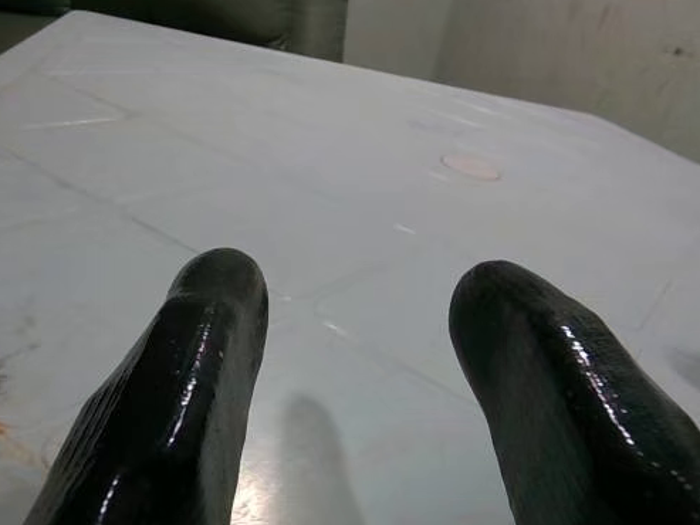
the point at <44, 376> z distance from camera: 17.5 cm
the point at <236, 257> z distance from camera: 10.0 cm
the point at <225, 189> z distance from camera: 32.8 cm
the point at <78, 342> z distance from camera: 19.1 cm
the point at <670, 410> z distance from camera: 6.7 cm
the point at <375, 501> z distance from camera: 16.7 cm
